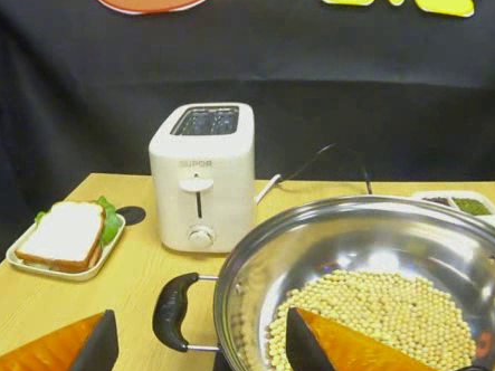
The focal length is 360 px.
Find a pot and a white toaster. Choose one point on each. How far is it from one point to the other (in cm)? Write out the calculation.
Pot: at (370, 231), depth ≈ 32.7 cm
White toaster: at (200, 145), depth ≈ 39.2 cm
Offset across the image ≈ 19.8 cm
Depth offset = 39.2 − 32.7 = 6.5 cm
Distance = √(offset across the image² + depth offset²) = √(19.8² + 6.5²) = 20.8 cm
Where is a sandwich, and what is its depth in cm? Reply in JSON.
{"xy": [62, 246], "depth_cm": 39.6}
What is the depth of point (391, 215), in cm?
32.6
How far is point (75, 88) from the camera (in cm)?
66.3
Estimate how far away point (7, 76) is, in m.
0.639
